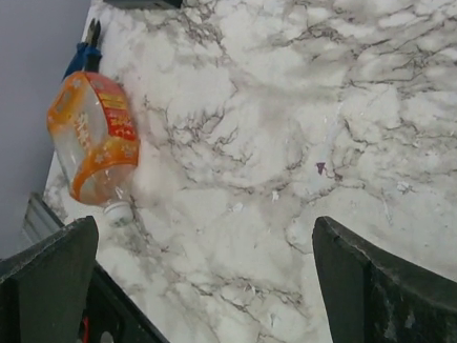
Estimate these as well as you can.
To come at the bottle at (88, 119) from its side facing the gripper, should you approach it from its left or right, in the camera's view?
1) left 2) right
2
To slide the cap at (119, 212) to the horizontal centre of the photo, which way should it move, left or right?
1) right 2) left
1
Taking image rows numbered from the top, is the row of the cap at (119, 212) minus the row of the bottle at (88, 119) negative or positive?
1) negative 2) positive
2
